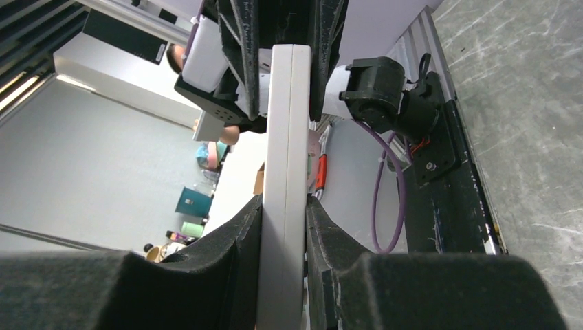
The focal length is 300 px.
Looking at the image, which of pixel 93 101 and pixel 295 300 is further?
pixel 93 101

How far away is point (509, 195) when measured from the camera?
30.7 cm

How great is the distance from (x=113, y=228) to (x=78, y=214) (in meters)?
0.308

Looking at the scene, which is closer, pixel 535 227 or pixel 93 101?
pixel 535 227

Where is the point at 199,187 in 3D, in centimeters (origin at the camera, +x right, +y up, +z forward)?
(-100.3, -24.5, 307.5)

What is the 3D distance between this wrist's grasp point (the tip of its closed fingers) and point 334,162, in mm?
614

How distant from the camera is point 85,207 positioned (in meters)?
2.600

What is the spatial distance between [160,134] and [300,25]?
3404 mm

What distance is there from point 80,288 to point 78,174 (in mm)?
3341

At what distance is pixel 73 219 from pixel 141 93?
1.416 m

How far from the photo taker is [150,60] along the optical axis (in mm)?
866

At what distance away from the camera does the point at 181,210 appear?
8.588ft

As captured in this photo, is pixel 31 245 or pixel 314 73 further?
pixel 31 245

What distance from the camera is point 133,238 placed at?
2.616m

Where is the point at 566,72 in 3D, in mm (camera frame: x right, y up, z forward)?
(272, 92, 298)

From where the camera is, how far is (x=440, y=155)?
16.06 inches

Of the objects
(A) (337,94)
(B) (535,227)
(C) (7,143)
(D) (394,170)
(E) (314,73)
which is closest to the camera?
(E) (314,73)

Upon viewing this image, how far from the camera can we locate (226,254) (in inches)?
2.91

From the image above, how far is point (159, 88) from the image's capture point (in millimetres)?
3202

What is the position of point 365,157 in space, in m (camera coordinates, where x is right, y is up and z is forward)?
(0.142, 0.012, 0.619)

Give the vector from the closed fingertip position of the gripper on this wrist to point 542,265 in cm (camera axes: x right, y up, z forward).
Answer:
(22.0, -7.0, 10.9)

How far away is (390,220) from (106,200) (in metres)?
2.923

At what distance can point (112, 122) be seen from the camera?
310.9 centimetres

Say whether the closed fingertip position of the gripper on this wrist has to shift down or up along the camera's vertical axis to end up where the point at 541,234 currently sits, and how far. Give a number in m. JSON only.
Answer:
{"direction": "down", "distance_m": 0.045}

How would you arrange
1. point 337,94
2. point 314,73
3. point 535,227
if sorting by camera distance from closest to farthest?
point 314,73 < point 535,227 < point 337,94

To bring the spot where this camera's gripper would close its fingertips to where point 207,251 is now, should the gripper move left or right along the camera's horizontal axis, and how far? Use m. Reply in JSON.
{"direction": "left", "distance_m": 0.017}

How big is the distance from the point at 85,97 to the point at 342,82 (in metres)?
3.619
